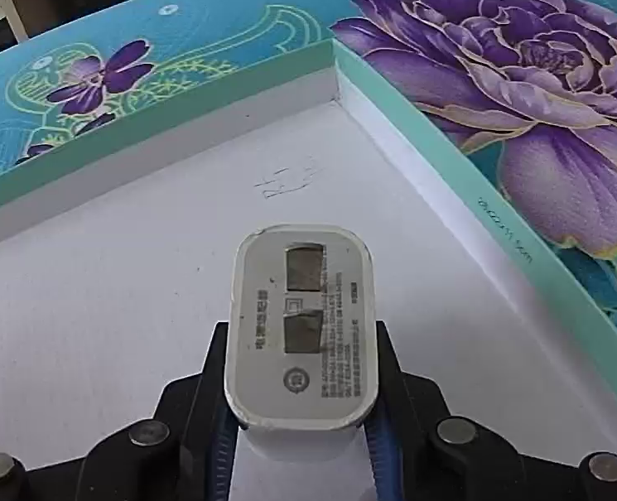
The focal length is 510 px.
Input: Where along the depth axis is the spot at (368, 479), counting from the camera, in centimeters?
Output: Estimated at 12.6 cm.
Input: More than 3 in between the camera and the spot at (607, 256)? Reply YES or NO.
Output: YES.
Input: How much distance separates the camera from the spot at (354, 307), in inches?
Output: 3.7 in.
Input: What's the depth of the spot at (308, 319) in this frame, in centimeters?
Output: It's roughly 9.3 cm from the lens.
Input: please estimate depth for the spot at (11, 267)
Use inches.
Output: Roughly 7.5 in.
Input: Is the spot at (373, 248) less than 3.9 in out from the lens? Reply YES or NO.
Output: NO.
